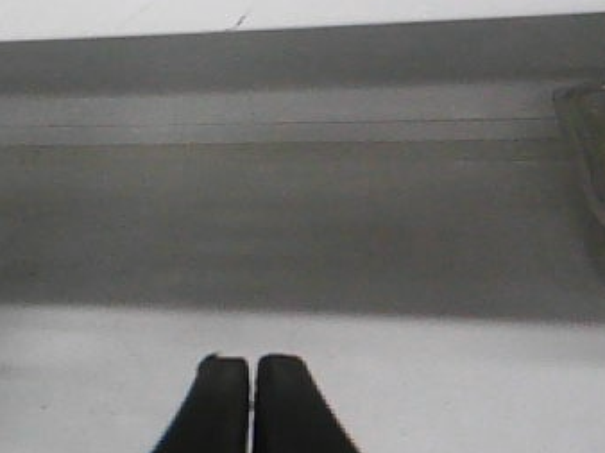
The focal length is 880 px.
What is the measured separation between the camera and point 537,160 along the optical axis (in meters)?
0.660

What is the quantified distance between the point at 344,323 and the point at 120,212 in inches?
8.89

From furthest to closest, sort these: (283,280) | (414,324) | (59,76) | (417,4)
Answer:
(59,76), (283,280), (414,324), (417,4)

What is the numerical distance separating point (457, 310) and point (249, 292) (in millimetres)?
134

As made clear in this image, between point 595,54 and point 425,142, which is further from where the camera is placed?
point 425,142

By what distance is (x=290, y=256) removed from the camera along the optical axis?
0.608m

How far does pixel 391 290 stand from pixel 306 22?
1.025ft

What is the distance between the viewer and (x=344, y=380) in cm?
51.1

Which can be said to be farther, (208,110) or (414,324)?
(208,110)

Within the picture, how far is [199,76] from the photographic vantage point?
706mm

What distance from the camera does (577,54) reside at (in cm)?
63.7

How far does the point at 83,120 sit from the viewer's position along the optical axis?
2.481ft

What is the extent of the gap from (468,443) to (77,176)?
1.359 ft

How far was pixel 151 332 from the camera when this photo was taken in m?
0.567

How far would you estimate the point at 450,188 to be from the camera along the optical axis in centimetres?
64.7

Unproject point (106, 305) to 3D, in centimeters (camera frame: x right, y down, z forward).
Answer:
(-13.3, 5.4, 59.5)

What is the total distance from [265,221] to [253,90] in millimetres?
121

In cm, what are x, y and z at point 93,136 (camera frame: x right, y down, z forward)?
(-18.2, -7.8, 76.2)

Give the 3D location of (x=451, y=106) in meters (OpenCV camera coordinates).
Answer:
(0.114, -0.092, 0.680)

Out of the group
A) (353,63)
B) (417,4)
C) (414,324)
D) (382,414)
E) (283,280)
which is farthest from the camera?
(353,63)

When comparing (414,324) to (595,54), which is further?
(595,54)

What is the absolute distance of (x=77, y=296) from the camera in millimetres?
609

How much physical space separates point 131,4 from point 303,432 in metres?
0.223
